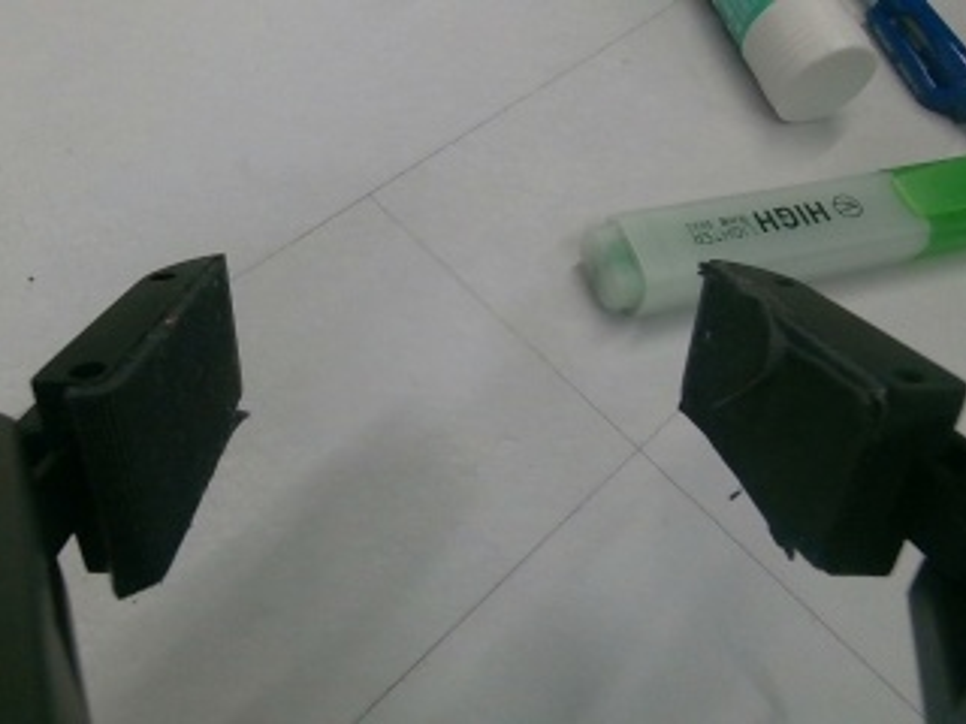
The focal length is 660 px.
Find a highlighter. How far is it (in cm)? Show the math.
Pixel: (816, 230)
Edge pixels: (812, 185), (829, 274)
Span in pixels = sqrt((829 - 812)**2 + (274 - 185)**2) = 91 px
True span ~ 2.3 cm
Depth = focal length * true span / span in pixels = 660 * 2.3 / 91 = 16.7 cm
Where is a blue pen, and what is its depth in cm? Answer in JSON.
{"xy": [946, 76], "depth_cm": 19.0}
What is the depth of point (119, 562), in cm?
7.8
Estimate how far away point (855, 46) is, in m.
0.17
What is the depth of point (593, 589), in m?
0.13
